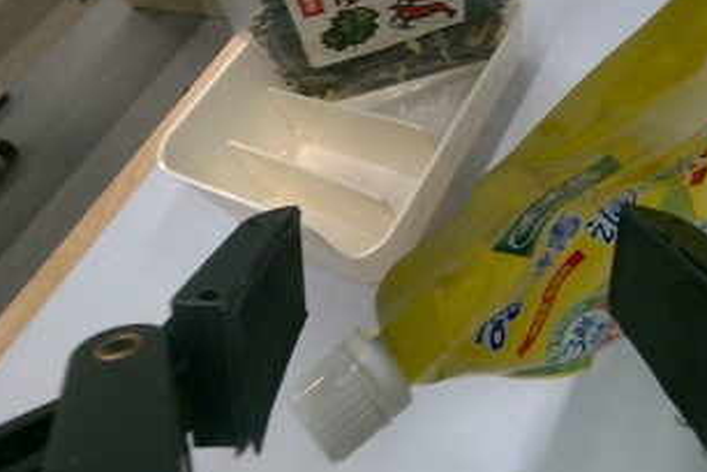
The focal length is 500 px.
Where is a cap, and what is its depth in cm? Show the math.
Pixel: (350, 394)
Edge pixels: (307, 430), (391, 361)
Size in pixels = sqrt((391 - 307)**2 + (430 - 361)**2) = 109 px
Actual size ~ 2.1 cm
Depth = focal length * actual size / size in pixels = 500 * 2.1 / 109 = 9.6 cm
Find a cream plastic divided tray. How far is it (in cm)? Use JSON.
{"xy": [356, 158], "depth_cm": 35.9}
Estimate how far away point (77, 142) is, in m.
1.507
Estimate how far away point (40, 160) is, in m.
1.504
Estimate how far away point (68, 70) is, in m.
1.735
